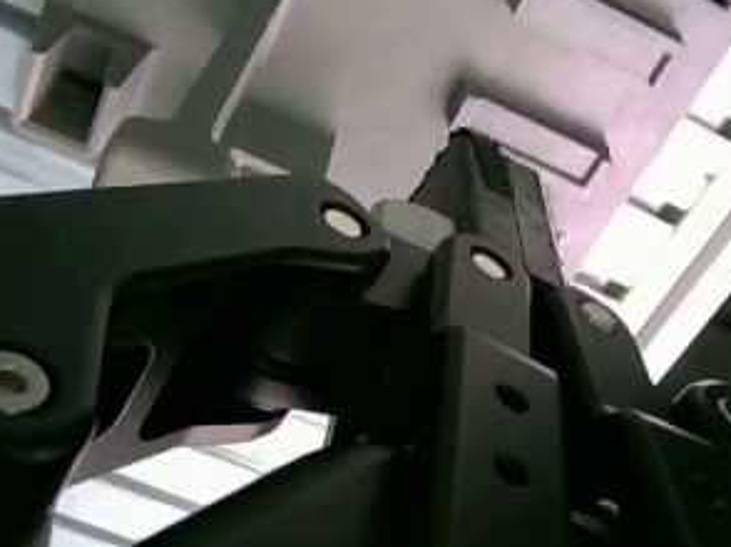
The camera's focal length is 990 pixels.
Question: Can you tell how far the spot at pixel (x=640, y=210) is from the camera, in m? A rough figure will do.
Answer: 0.37 m

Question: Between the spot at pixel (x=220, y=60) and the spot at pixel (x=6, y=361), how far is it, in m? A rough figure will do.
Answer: 0.20 m

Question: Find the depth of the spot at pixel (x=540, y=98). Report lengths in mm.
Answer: 344 mm

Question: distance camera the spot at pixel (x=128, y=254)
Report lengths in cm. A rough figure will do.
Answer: 10 cm

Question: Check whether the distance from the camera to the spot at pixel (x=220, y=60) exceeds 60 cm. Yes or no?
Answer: No

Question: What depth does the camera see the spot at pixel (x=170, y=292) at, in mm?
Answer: 99 mm

